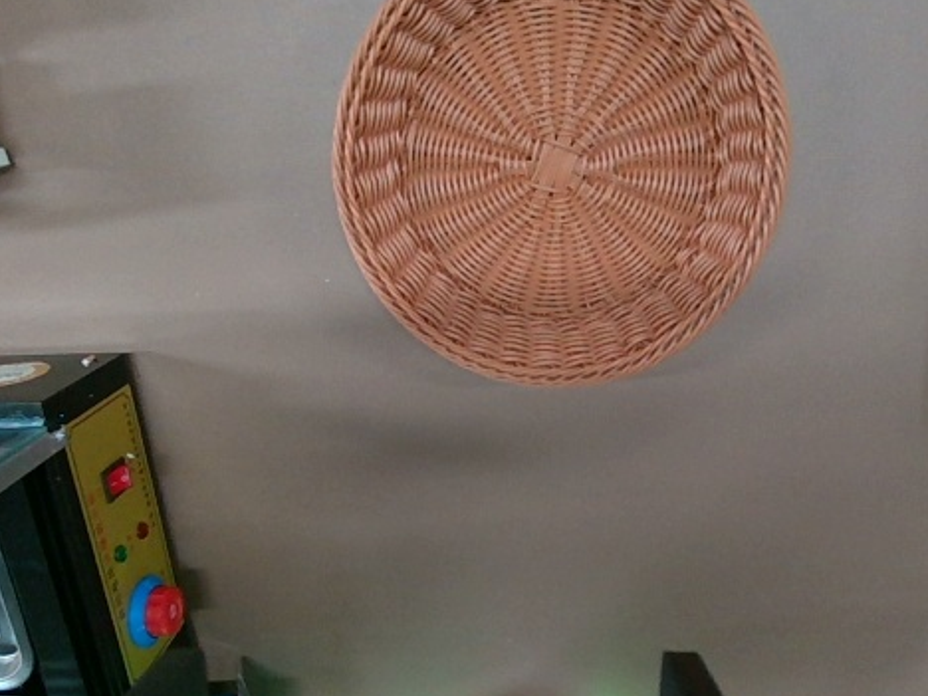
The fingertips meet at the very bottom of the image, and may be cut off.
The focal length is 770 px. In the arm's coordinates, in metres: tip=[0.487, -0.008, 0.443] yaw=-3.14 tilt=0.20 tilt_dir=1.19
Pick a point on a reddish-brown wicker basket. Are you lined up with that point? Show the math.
Reddish-brown wicker basket: at (560, 149)
Spot straight below the gripper: (519, 288)
Error right in the image ≈ 0.029 m
Error up in the image ≈ 0.097 m
Image right, in the arm's axes = (cos(yaw), sin(yaw)) = (cos(-3.14), sin(-3.14)) = (-1.000, -0.002)
Image up, in the arm's axes = (-sin(yaw), cos(yaw)) = (0.002, -1.000)
Move = error right × image right + error up × image up = 0.029 × (-1.000, -0.002) + 0.097 × (0.002, -1.000) = (-0.029, -0.097) m
Target = tip + move = (0.487, -0.008) + (-0.029, -0.097) = (0.458, -0.105) m
Length of the move = √((-0.029)² + (-0.097)²) = 0.101 m
Lined up (within 0.02 m)? 0.101 ≥ 0.02, so no
